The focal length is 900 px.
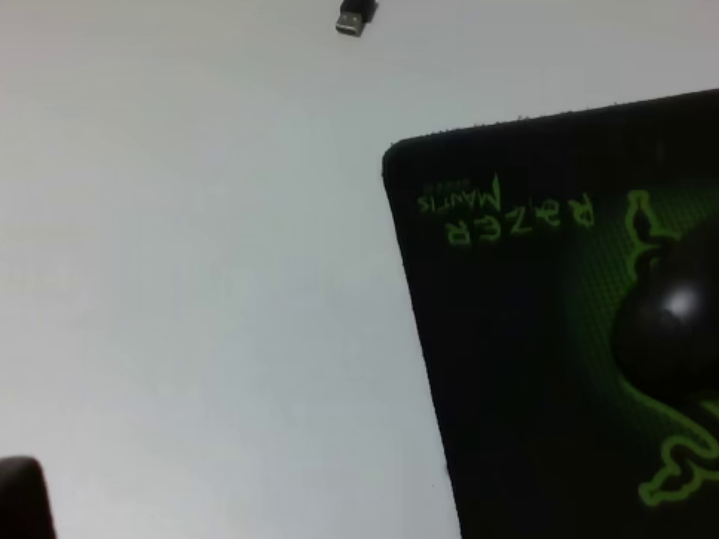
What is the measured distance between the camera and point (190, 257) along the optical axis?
0.424 metres

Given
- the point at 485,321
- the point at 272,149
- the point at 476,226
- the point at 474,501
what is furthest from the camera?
the point at 272,149

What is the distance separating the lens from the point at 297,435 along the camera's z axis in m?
0.374

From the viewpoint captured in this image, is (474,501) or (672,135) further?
(672,135)

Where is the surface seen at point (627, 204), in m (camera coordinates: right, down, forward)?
(0.127, -0.031, 0.424)

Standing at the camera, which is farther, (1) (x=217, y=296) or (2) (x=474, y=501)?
(1) (x=217, y=296)

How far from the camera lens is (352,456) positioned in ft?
1.204

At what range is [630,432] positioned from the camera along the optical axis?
36.2 centimetres

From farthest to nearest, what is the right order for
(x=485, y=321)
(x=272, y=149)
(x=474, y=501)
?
(x=272, y=149) → (x=485, y=321) → (x=474, y=501)

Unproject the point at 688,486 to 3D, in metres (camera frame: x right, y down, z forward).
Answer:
(0.129, 0.085, 0.349)

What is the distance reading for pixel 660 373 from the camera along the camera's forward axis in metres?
0.360

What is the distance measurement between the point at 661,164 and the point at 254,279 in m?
0.204

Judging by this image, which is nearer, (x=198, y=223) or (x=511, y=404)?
(x=511, y=404)

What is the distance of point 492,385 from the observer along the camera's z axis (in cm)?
37.7

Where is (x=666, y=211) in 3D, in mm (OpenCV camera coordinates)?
(144, -27, 420)

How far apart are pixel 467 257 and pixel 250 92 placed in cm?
15.2

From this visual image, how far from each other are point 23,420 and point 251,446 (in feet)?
0.321

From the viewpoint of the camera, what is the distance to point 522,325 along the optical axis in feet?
1.284

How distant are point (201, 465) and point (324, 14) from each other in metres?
0.263

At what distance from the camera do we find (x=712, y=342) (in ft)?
1.148

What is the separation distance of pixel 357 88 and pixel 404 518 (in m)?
0.229

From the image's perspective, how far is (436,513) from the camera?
0.352 m

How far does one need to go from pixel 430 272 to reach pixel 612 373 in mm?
92
